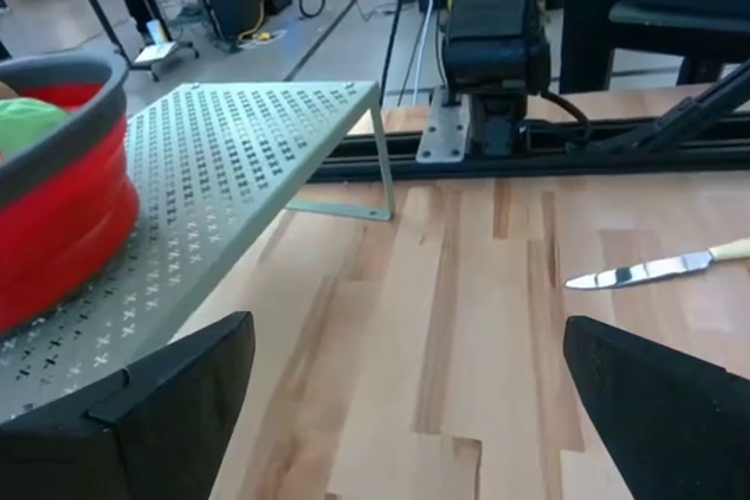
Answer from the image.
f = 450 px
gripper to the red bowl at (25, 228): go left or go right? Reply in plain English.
With respect to the fingers, the red bowl at (25, 228) is located on the left.
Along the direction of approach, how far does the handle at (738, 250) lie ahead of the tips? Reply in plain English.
Along where the gripper points, the separation between its tips and the handle at (738, 250) is 8.4 inches.
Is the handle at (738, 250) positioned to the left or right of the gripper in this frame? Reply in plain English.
Compared with the jaws, the handle at (738, 250) is off to the right.
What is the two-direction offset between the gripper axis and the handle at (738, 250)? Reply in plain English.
To center the handle at (738, 250) on the tool axis, the gripper moves 10.2 inches to the right and 2.1 inches down.
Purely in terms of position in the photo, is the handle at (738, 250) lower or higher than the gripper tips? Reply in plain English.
The handle at (738, 250) is higher in the photo.
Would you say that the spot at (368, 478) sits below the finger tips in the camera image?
Yes.
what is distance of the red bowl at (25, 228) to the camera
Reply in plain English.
In camera coordinates, the red bowl at (25, 228) has a depth of 6.9 inches.
